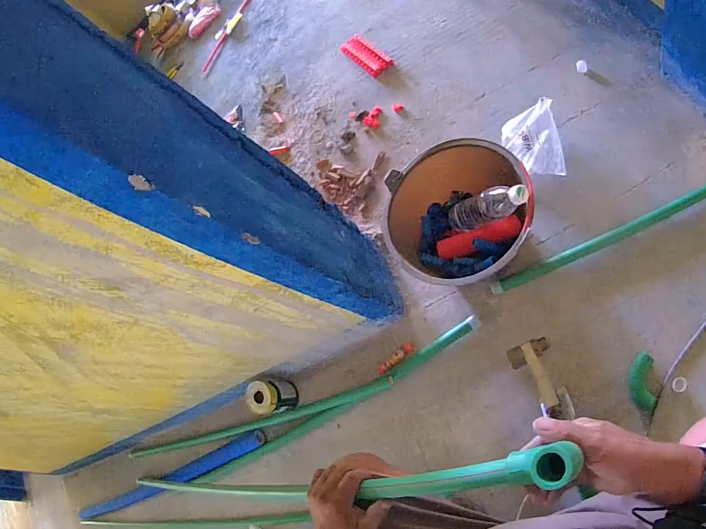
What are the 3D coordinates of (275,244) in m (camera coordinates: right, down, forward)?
(-0.102, -0.026, 0.541)

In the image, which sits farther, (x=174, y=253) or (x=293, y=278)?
(x=293, y=278)

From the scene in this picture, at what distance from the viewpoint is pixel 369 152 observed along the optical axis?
42.94 inches

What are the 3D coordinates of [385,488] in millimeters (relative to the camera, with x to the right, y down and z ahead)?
(33, 252, 413)

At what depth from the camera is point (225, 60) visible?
167.4 centimetres

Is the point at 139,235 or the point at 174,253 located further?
the point at 174,253

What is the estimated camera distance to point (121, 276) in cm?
46.9

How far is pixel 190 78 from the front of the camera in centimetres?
172.5

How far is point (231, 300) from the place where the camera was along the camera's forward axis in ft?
1.985

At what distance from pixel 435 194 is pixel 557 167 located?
27.9 centimetres

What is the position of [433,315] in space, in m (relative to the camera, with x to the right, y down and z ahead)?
(0.172, 0.109, 0.869)

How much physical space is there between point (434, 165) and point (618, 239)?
0.429 metres

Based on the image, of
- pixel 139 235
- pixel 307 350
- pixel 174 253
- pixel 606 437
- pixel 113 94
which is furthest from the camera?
pixel 307 350

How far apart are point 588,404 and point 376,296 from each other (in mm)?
466

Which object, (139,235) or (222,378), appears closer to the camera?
(139,235)

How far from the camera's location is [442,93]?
3.422 feet

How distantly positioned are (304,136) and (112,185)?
3.090 feet

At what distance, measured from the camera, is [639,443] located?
0.258m

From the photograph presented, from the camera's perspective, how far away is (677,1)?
1.664 feet

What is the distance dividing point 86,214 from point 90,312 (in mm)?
213

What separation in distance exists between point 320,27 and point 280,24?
0.272 m

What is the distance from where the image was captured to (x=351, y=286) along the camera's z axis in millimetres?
716

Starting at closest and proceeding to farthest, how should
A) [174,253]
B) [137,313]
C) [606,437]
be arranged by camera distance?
[606,437]
[174,253]
[137,313]
